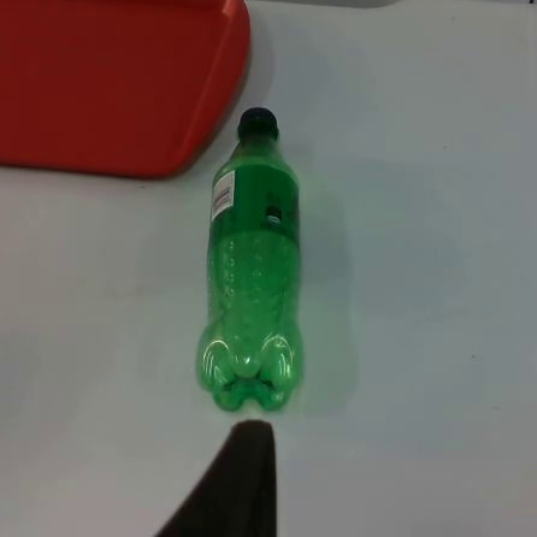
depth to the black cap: 55 cm
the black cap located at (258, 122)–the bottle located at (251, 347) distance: 21 cm
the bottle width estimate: 6 cm
